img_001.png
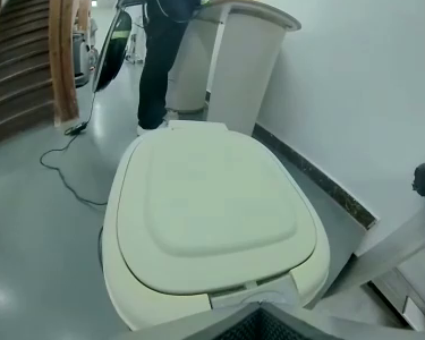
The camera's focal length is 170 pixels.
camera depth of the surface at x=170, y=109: 149.1 centimetres.
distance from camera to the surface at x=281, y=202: 16.7 centimetres.
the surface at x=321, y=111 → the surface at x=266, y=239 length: 104.1 centimetres.
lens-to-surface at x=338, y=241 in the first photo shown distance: 63.2 centimetres.
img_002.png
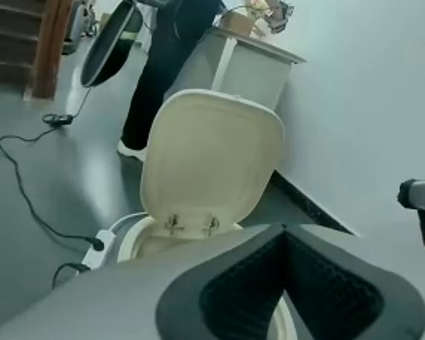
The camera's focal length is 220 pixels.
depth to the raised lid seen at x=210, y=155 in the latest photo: 34.0 centimetres.
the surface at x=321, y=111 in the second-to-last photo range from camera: 88.8 centimetres.
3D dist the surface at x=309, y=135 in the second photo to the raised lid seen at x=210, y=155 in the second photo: 97.9 centimetres.
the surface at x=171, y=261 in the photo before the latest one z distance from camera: 11.1 centimetres.
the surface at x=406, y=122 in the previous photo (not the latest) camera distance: 49.4 centimetres.
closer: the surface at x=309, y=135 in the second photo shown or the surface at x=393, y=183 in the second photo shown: The surface at x=393, y=183 in the second photo shown.
